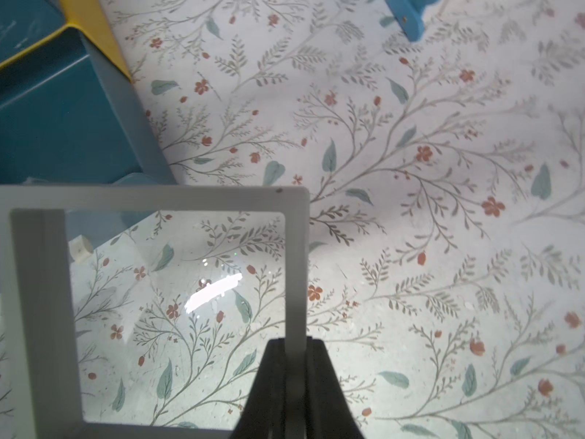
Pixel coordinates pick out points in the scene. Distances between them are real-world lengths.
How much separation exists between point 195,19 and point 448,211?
0.35m

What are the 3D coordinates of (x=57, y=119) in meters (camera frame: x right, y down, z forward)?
(-0.265, -0.106, 0.278)

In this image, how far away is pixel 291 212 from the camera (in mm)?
81

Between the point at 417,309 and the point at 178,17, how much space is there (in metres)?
0.40

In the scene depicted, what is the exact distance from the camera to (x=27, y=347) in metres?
0.10

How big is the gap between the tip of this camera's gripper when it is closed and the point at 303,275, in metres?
0.03

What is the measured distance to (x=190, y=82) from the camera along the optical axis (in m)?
0.28

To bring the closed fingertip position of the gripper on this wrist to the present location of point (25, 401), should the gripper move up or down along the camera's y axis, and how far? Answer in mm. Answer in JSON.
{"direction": "down", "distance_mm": 21}

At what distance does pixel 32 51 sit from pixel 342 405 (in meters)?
0.33

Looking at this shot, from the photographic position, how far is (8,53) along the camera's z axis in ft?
0.65

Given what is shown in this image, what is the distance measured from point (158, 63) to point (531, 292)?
44.0 centimetres

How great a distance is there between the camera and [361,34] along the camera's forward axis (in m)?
0.27

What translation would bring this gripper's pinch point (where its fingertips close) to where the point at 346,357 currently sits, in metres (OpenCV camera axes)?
(0.047, 0.066, 0.125)

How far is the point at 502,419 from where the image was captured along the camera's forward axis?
20.3 centimetres

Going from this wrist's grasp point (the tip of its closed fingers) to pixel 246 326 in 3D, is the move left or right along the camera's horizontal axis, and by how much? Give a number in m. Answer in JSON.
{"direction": "left", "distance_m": 0.045}

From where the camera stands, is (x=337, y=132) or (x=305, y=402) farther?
(x=337, y=132)

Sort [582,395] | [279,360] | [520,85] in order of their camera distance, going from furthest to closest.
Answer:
1. [520,85]
2. [582,395]
3. [279,360]

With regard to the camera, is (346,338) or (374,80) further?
(374,80)

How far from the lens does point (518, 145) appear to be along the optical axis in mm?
237

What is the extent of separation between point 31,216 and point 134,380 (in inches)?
7.87

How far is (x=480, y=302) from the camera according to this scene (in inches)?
8.61

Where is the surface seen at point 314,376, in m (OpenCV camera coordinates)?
(0.006, 0.043, 0.073)

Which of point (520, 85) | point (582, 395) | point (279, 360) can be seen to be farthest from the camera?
point (520, 85)

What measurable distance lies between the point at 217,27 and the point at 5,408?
426 mm

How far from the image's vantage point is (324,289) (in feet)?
0.76

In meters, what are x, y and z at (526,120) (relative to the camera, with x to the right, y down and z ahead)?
(0.233, -0.091, 0.239)
